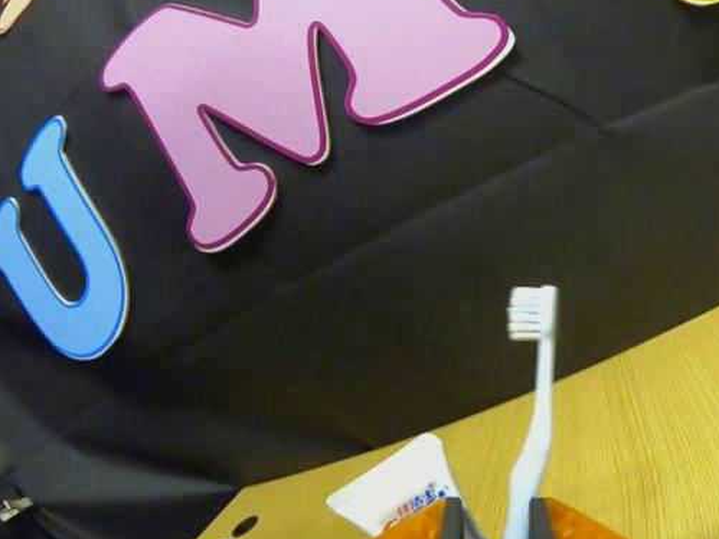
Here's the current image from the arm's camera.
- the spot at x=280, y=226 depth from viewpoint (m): 0.431
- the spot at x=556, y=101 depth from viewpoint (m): 0.315
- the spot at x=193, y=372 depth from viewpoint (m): 0.558
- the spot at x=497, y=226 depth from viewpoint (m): 0.373
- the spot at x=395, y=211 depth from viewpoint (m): 0.393
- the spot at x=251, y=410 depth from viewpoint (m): 0.570
